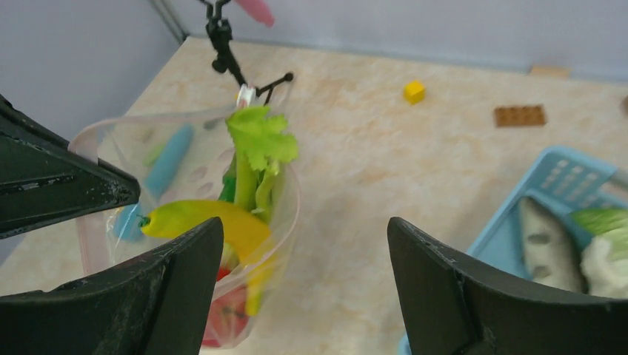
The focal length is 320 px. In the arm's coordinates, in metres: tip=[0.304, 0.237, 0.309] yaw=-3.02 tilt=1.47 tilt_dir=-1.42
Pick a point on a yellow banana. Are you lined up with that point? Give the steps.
Yellow banana: at (177, 216)
Where the gripper would land if lowered straight down: (361, 328)
Offset right in the image: about -0.093 m
Offset up in the image: about 0.030 m
Image right, in the arm's axes = (cos(yaw), sin(yaw)) = (cos(-3.02), sin(-3.02)) = (-0.993, -0.121)
Image up, in the arm's axes = (-sin(yaw), cos(yaw)) = (0.121, -0.993)
Move = offset right * image right + offset up * image up = -0.093 * (-0.993, -0.121) + 0.030 * (0.121, -0.993) = (0.096, -0.019) m
New position = tip + move = (0.304, 0.237) + (0.096, -0.019) = (0.400, 0.218) m
Distance to move = sqrt(0.096^2 + (-0.019)^2) = 0.098 m
Lined up (within 0.02 m)? 0.098 >= 0.02, so no
